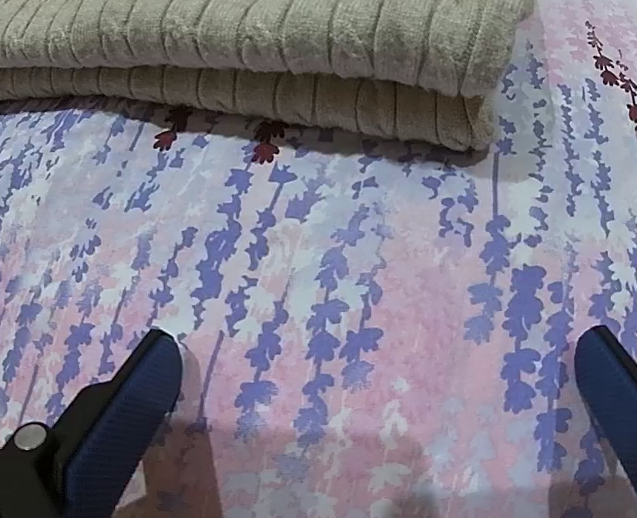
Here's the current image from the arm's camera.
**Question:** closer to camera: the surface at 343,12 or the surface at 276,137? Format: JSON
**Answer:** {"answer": "surface at 343,12"}

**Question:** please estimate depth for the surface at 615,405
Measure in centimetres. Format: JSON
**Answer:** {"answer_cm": 8.6}

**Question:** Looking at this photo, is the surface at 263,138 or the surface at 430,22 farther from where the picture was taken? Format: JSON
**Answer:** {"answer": "surface at 263,138"}

